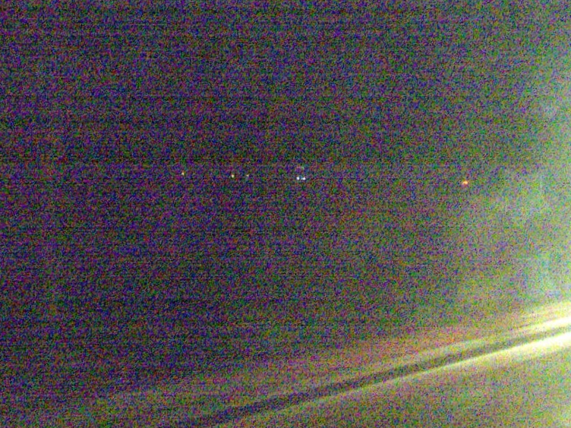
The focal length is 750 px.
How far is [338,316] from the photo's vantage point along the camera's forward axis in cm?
3056

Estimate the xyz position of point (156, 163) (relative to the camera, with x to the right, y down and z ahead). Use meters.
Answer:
(-1.31, -0.49, 7.65)

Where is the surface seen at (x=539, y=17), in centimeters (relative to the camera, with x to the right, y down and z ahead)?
(823, -615, 2422)

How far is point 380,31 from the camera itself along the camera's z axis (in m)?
33.4

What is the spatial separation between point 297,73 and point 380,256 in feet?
121

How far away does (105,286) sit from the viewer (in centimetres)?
760

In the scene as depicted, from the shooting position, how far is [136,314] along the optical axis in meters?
19.7

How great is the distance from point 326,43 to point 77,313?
53.0 feet

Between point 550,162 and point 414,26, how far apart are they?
19441 millimetres

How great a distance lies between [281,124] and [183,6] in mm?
1984

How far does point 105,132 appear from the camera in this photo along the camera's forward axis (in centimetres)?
6750

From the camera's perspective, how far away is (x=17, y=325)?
26737mm

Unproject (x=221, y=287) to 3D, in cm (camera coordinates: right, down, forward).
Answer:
(-77, 85, 910)

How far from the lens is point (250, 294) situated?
8014 millimetres

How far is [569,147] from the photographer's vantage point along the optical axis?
13429 millimetres

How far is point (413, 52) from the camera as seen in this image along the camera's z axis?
32.5 metres
